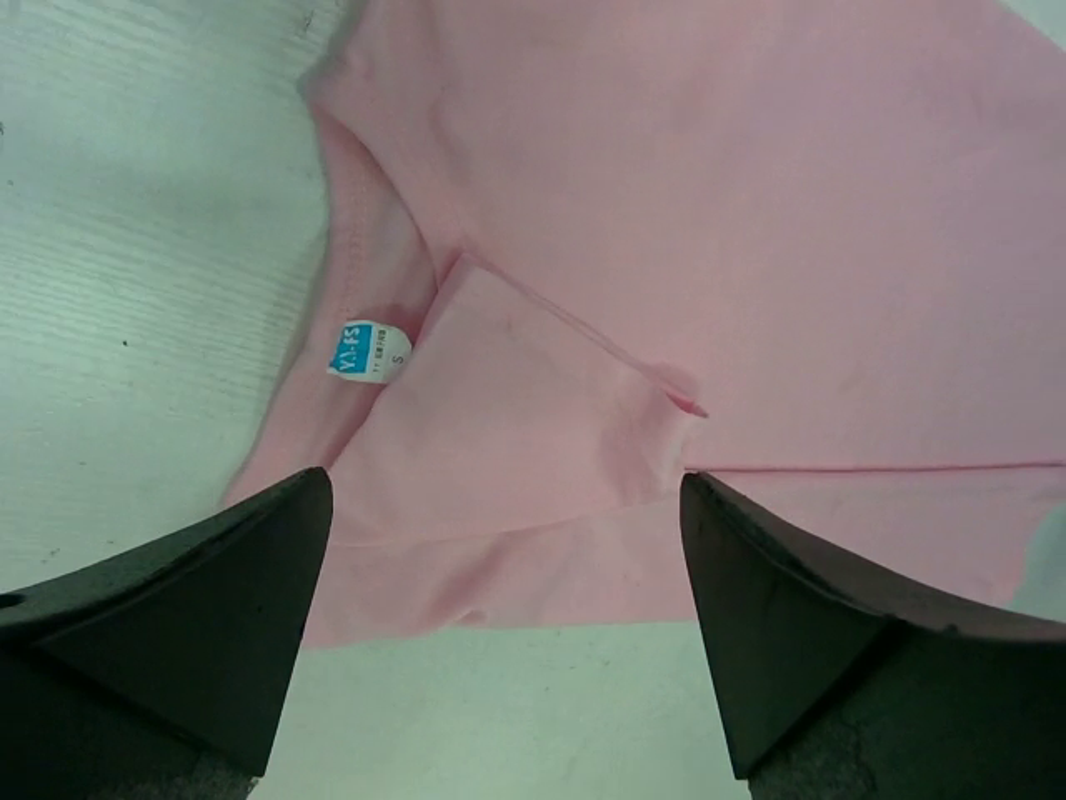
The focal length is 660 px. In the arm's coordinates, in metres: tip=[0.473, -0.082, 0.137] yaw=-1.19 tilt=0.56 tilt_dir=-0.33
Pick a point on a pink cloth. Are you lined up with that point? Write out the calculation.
Pink cloth: pixel (630, 215)
Spot straight below the gripper: (403, 320)
Error right in the image ≈ 0.094 m
Error up in the image ≈ 0.032 m
Image right, in the arm's axes = (cos(yaw), sin(yaw)) = (cos(-1.19), sin(-1.19)) = (0.372, -0.928)
Image up, in the arm's axes = (-sin(yaw), cos(yaw)) = (0.928, 0.372)
Move = error right · image right + error up · image up = 0.094 · (0.372, -0.928) + 0.032 · (0.928, 0.372) = (0.065, -0.075) m
Goal = tip + move = (0.473, -0.082) + (0.065, -0.075) = (0.538, -0.157) m
Distance to move = √(0.065² + (-0.075)²) = 0.099 m
Lined up (within 0.02 m)? 0.099 ≥ 0.02, so no
